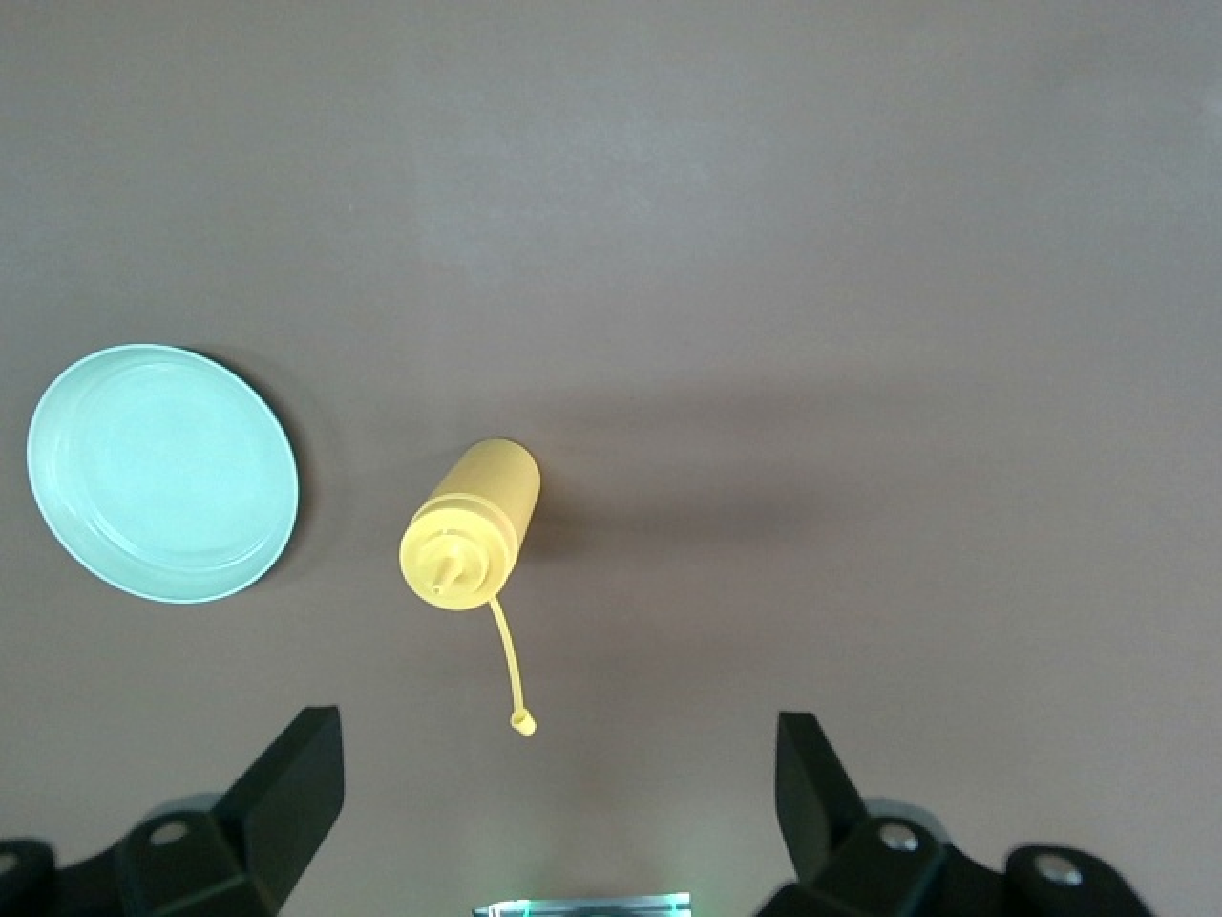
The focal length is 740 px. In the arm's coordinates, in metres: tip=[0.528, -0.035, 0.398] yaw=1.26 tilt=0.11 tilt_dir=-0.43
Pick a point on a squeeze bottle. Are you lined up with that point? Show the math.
Squeeze bottle: pixel (474, 522)
Where the gripper would land: (602, 423)
Error right in the image ≈ -0.067 m
Error up in the image ≈ -0.027 m
Image right, in the arm's axes = (cos(yaw), sin(yaw)) = (cos(1.26), sin(1.26)) = (0.306, 0.952)
Image up, in the arm's axes = (-sin(yaw), cos(yaw)) = (-0.952, 0.306)
Move = error right × image right + error up × image up = -0.067 × (0.306, 0.952) + (-0.027) × (-0.952, 0.306) = (0.005, -0.072) m
Goal = tip + move = (0.528, -0.035) + (0.005, -0.072) = (0.533, -0.107) m
Length of the move = √(0.005² + (-0.072)²) = 0.072 m
Lined up (within 0.02 m)? 0.072 ≥ 0.02, so no
